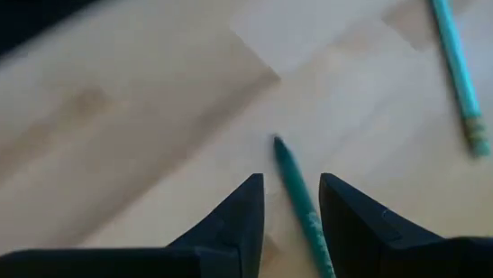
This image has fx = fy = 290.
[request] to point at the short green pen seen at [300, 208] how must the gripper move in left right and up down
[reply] right: 0.2 in and down: 0.7 in
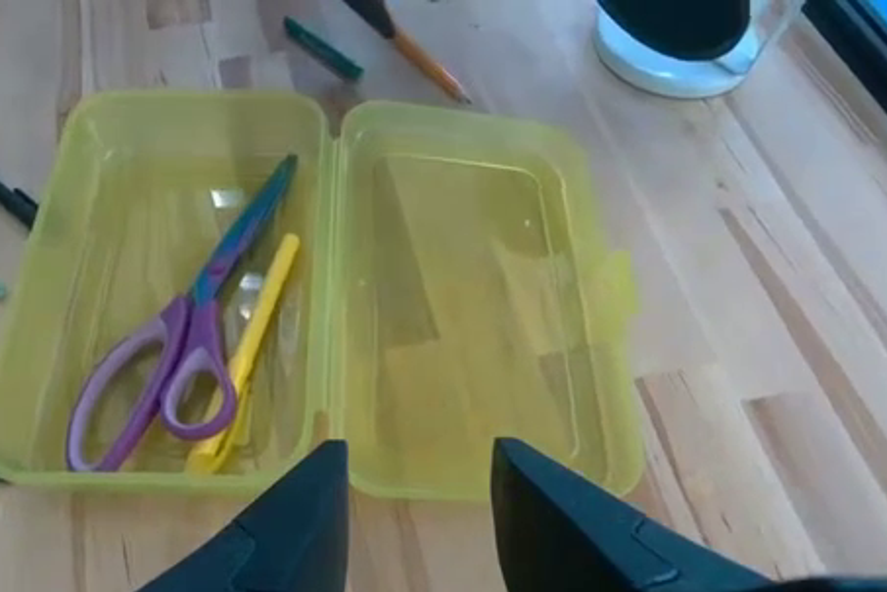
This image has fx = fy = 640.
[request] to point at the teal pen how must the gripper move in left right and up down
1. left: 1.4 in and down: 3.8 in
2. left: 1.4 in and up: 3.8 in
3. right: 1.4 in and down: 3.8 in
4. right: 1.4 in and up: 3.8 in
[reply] 2.
